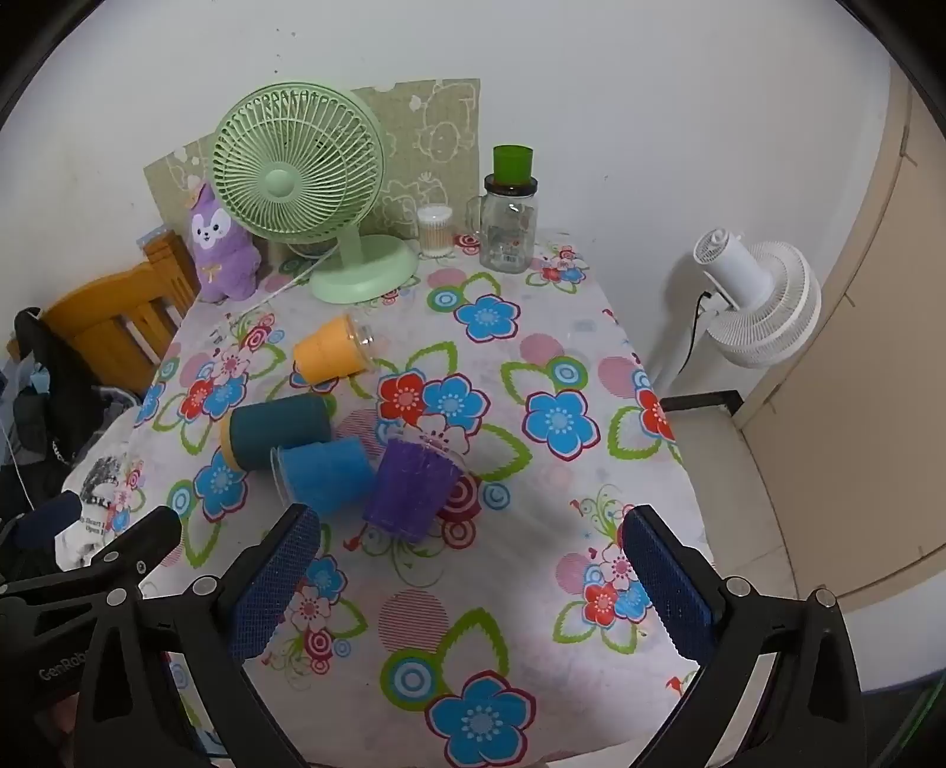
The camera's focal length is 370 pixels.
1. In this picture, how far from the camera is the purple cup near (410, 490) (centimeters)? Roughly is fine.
About 27 cm
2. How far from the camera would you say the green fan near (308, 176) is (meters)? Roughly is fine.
About 0.30 m
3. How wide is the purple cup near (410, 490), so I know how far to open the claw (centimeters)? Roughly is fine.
About 6 cm
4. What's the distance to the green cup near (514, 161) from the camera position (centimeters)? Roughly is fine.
About 39 cm
